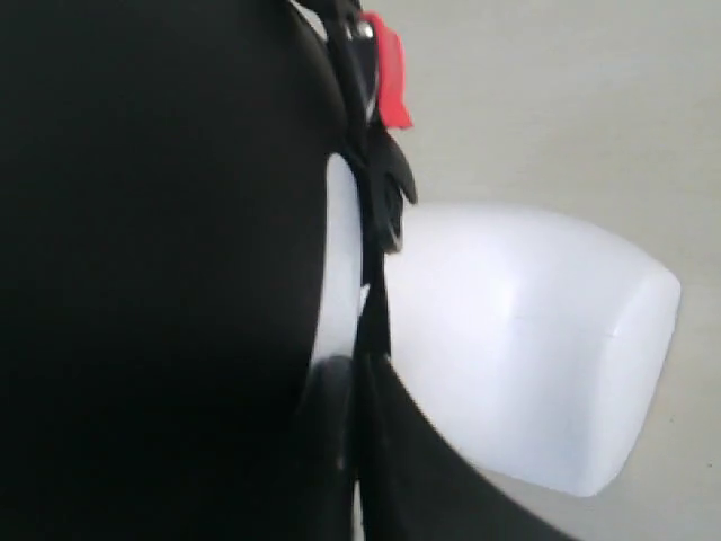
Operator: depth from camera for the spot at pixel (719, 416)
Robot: 0.270 m
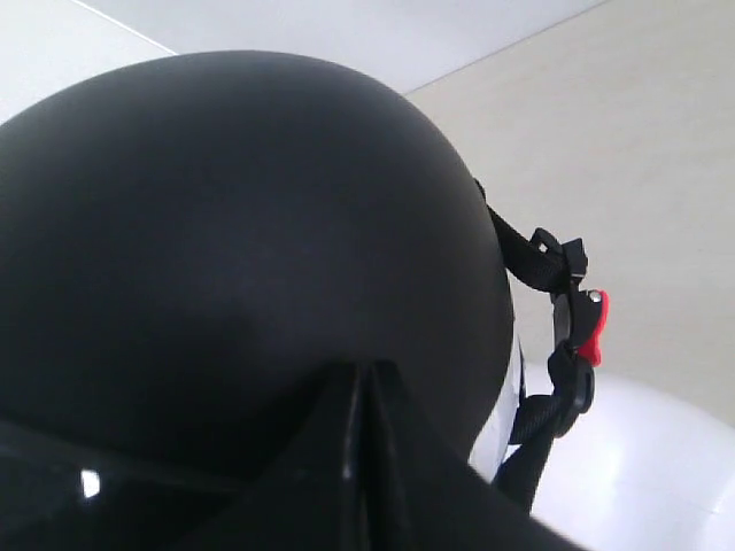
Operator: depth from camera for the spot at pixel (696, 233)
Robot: 0.420 m
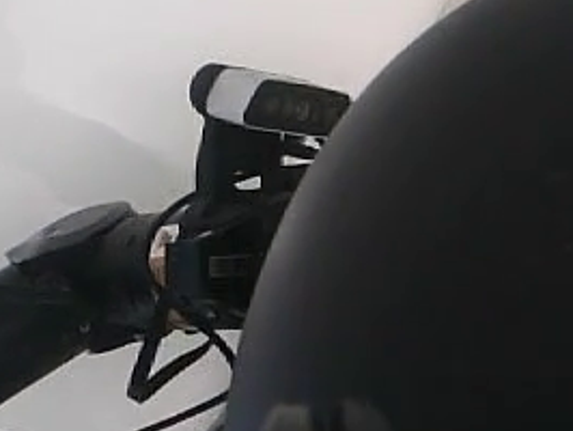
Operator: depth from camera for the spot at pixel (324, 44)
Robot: 1.017 m
